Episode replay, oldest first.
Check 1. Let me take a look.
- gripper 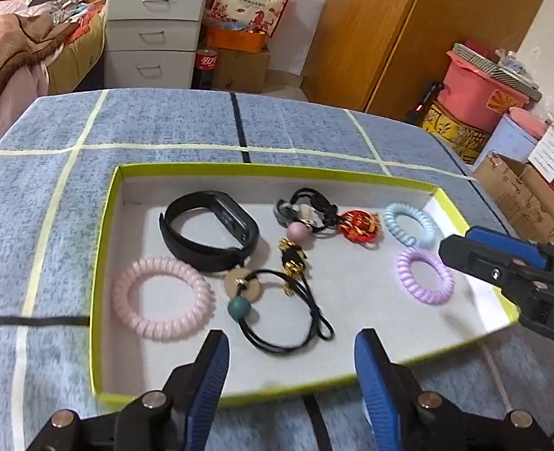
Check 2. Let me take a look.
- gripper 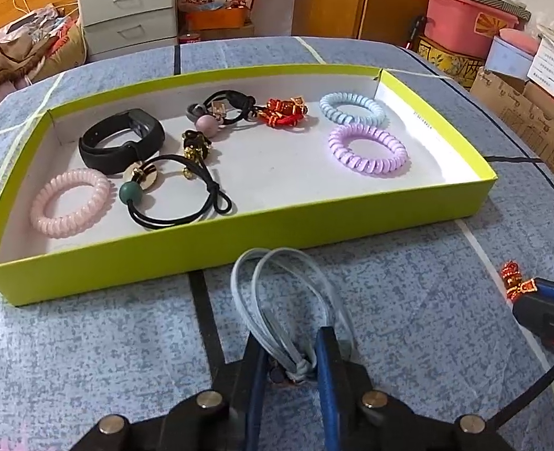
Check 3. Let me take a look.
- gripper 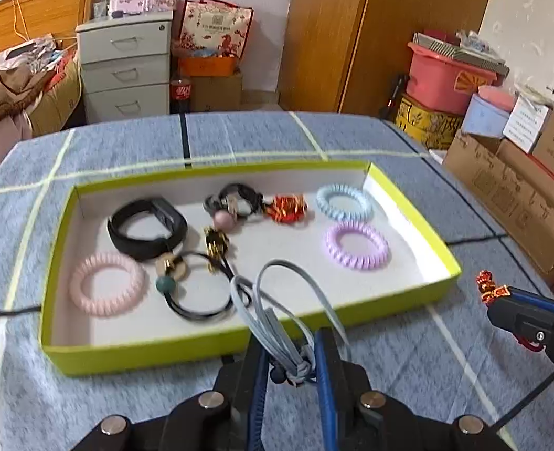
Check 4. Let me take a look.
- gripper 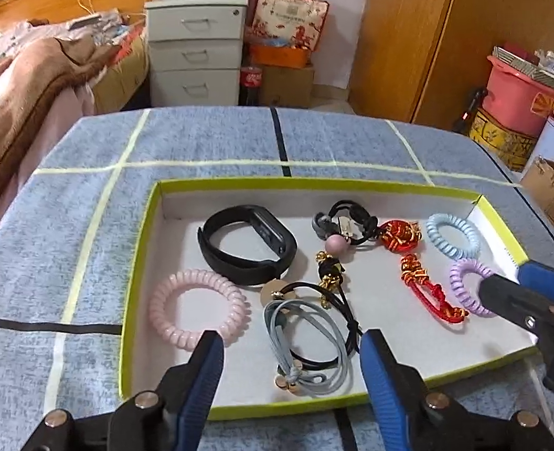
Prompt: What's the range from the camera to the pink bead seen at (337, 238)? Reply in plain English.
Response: The depth of the pink bead seen at (337, 238) is 8.4 inches.

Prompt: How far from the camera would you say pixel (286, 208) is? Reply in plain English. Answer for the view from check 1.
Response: Along the camera's viewing axis, pixel (286, 208) is 9.1 inches out.

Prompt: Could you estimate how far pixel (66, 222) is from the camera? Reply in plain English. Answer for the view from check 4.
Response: Relative to the camera, pixel (66, 222) sits at a depth of 8.5 inches.

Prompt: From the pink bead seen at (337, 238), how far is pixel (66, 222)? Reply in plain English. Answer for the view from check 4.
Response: Straight-line distance, the pink bead seen at (337, 238) to pixel (66, 222): 8.2 inches.

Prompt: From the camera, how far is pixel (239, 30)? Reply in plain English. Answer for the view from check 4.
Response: The estimated depth of pixel (239, 30) from the camera is 42.9 inches.

